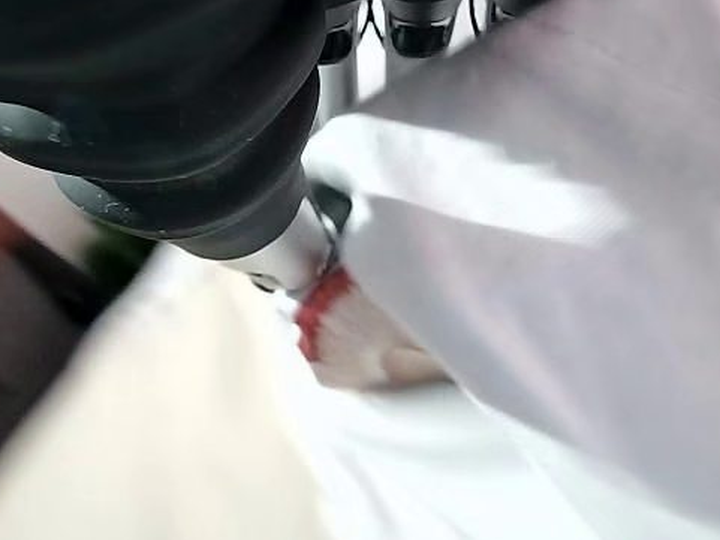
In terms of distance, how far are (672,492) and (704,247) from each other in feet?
0.13

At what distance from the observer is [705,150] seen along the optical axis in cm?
8.1

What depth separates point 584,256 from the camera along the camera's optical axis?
8.4 centimetres

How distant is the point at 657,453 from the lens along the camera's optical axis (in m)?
0.08

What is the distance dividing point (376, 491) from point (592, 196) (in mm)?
147

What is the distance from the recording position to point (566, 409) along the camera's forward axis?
0.09 metres

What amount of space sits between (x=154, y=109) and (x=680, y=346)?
0.09 meters

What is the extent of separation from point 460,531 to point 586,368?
0.341 feet

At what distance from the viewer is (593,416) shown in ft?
0.28

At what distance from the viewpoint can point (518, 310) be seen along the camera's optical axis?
8.9 cm

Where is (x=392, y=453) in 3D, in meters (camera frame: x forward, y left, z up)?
(0.190, -0.013, -0.074)

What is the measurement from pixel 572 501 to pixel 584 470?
0.48 inches

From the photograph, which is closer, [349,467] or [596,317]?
[596,317]

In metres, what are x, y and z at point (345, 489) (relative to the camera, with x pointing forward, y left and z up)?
(0.195, 0.006, -0.091)

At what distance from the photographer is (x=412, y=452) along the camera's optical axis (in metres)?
0.18

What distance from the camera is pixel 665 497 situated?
8.0 centimetres

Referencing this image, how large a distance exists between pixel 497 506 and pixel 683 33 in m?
0.14

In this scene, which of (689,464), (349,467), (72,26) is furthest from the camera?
(349,467)

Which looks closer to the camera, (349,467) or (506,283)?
(506,283)

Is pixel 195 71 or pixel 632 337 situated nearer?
pixel 195 71

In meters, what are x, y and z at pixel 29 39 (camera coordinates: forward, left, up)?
(0.036, 0.026, 0.018)

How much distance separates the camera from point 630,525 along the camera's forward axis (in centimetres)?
8.5

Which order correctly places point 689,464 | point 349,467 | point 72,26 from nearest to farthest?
1. point 72,26
2. point 689,464
3. point 349,467
